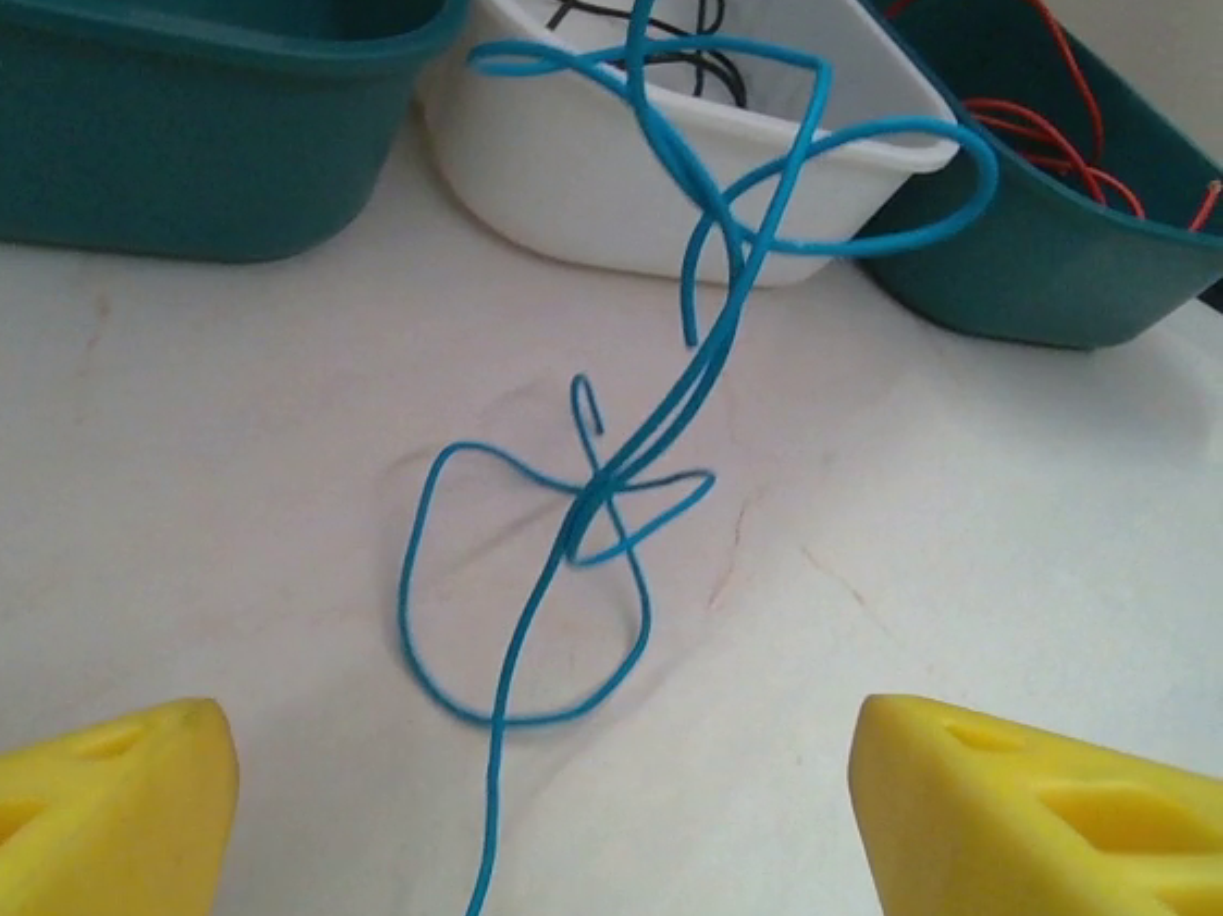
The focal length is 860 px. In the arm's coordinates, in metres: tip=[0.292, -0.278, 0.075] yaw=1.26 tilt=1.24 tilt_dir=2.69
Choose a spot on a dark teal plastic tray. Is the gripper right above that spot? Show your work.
Dark teal plastic tray: at (138, 77)
Where the gripper would land: (407, 890)
Offset right in the picture ≈ -0.075 m
Offset up in the picture ≈ 0.108 m
Picture right, in the arm's axes = (cos(yaw), sin(yaw)) = (cos(1.26), sin(1.26)) = (0.306, 0.952)
Picture up, in the arm's axes = (-sin(yaw), cos(yaw)) = (-0.952, 0.306)
Move = offset right × picture right + offset up × picture up = -0.075 × (0.306, 0.952) + 0.108 × (-0.952, 0.306) = (-0.126, -0.038) m
Target = tip + move = (0.292, -0.278) + (-0.126, -0.038) = (0.166, -0.316) m
Distance to move = √((-0.126)² + (-0.038)²) = 0.132 m
Lined up (within 0.02 m)? 0.132 ≥ 0.02, so no
